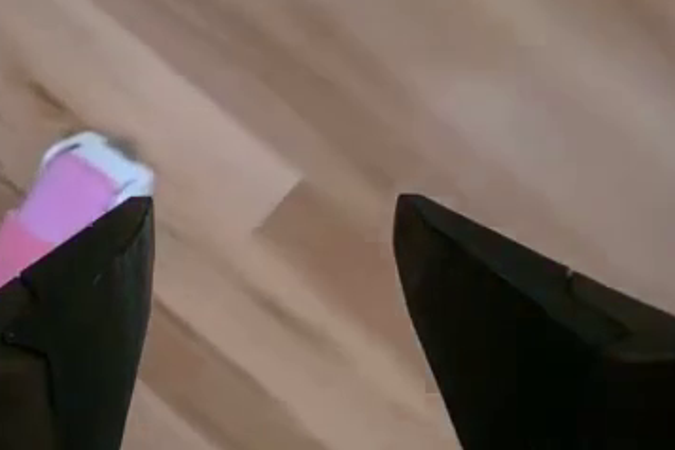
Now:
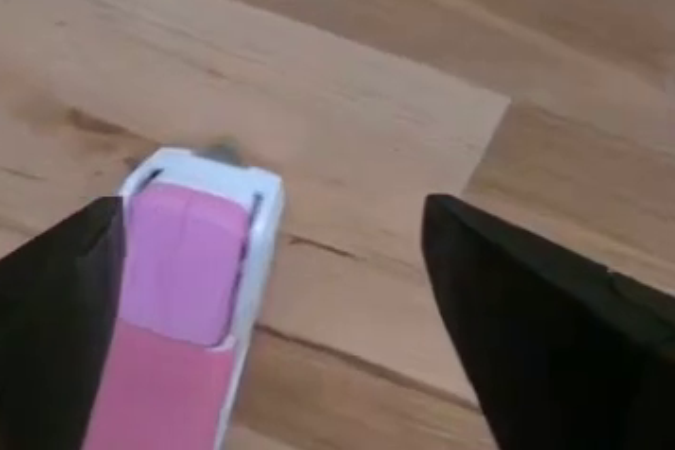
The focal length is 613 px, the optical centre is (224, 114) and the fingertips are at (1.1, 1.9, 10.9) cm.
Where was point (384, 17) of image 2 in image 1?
[243, 102]
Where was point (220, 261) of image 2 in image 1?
[88, 211]
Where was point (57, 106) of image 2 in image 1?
[29, 79]
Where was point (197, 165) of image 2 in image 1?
[104, 150]
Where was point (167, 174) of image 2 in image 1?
[82, 149]
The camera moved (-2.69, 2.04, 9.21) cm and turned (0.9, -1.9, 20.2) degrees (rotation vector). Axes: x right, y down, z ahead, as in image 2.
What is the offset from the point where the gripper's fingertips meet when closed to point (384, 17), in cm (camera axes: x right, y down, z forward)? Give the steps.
Same point in image 1: (243, 102)
Lens distortion: small
Corrected for the turn = (243, 102) rotated by (-0.9, 1.9, -20.2) degrees = (259, 102)
Shift in x = 259 − 384 = -125 px
Pixels from centre = 259 − 224 = 35 px
Depth = (focal length × move right − pixels from centre × move ahead) ÷ shift = (613 × (-2.69) − 35 × 9.21) ÷ (-125) = (-1648.97 − 322.35) ÷ (-125) = -1971.32 ÷ (-125) = 15.8 cm
Right of the camera = (x − centre x) × depth ÷ focal length = (384 − 224) × 15.8 ÷ 613 = 4.1 cm
Down from the camera = (y − centre y) × depth ÷ focal length = (17 − 114) × 15.8 ÷ 613 = -2.5 cm
Offset = (right, down, depth) − fingertips = (4.1, -2.5, 15.8) − (1.1, 1.9, 10.9) = (3.0, -4.4, 4.9) cm
Would closing now pinch that exact spot? no
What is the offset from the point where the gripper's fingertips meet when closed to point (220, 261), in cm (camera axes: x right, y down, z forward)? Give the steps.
Same point in image 1: (88, 211)
Lens distortion: small
Corrected for the turn = (88, 211) rotated by (-0.9, 1.9, -20.2) degrees = (152, 258)
Shift in x = 152 − 220 = -68 px
Pixels from centre = 152 − 224 = -72 px
Depth = (focal length × move right − pixels from centre × move ahead) ÷ shift = (613 × (-2.69) − (-72) × 9.21) ÷ (-68) = (-1648.97 − (-663.12)) ÷ (-68) = -985.85 ÷ (-68) = 14.5 cm
Right of the camera = (x − centre x) × depth ÷ focal length = (220 − 224) × 14.5 ÷ 613 = -0.1 cm
Down from the camera = (y − centre y) × depth ÷ focal length = (261 − 114) × 14.5 ÷ 613 = 3.5 cm
Offset = (right, down, depth) − fingertips = (-0.1, 3.5, 14.5) − (1.1, 1.9, 10.9) = (-1.2, 1.6, 3.6) cm
Would closing now pinch that exact spot? no
